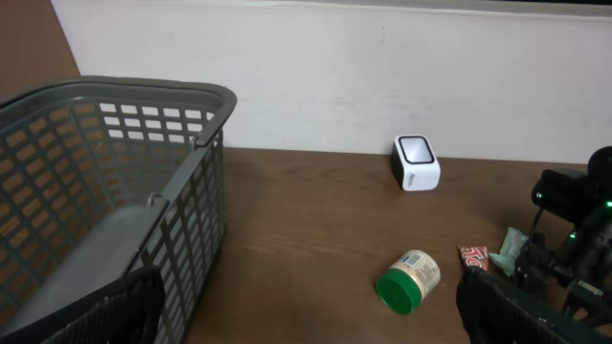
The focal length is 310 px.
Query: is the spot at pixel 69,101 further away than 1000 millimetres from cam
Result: no
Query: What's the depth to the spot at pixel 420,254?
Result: 493 millimetres
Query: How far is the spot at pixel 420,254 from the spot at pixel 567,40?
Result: 590 millimetres
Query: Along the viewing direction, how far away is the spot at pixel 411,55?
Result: 689 millimetres
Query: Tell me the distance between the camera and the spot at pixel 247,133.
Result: 814 millimetres
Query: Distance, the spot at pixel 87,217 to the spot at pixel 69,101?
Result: 197 millimetres
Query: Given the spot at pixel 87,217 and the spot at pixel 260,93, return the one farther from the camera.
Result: the spot at pixel 260,93
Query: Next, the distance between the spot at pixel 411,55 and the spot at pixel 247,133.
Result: 439 millimetres
